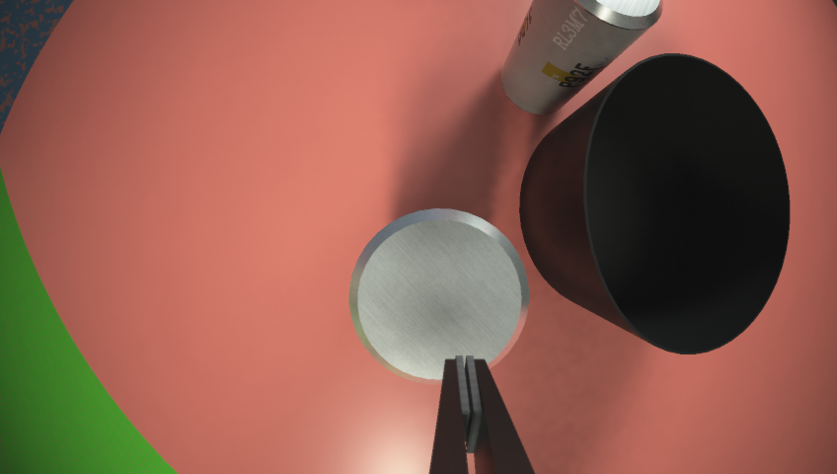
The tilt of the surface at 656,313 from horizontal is 90°.
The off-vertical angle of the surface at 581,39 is 0°.
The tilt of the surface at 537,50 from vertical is 0°.
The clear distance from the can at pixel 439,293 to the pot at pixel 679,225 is 3.1 cm.
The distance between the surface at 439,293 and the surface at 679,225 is 23.2 cm.
